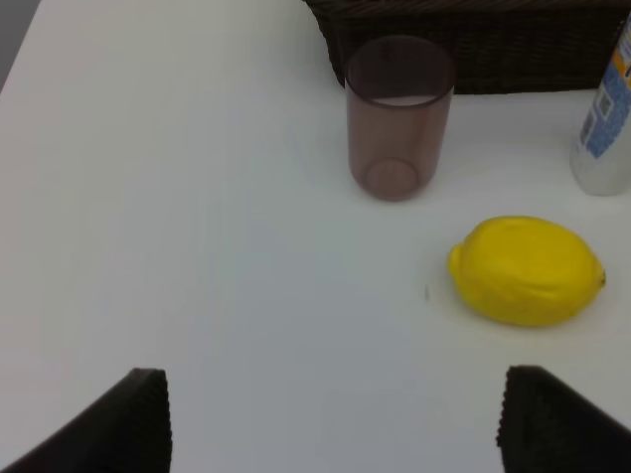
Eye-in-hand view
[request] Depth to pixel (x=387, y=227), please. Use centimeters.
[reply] 42cm
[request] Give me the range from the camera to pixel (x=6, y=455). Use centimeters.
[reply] 33cm
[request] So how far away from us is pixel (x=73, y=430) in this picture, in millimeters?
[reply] 94mm
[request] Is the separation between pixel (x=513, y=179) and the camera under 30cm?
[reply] no
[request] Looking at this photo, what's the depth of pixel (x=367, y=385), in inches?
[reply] 14in
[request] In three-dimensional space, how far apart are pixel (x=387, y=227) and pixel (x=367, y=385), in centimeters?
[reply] 12cm
